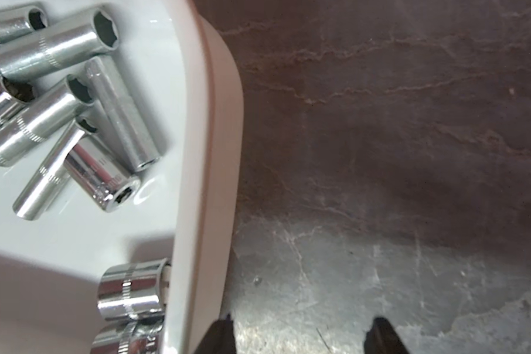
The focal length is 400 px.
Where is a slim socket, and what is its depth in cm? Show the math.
Location: (84, 37)
Edges: (0, 68), (114, 24)
Apparent span = √((114 − 0)² + (68 − 24)²) = 122 px
Real span ≈ 5.2 cm
Distance from the camera = focal length × real span / apparent span = 400 × 5.2 / 122 = 17.0 cm
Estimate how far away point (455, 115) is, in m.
0.144
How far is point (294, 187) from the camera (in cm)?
15.5
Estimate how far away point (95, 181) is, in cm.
15.8
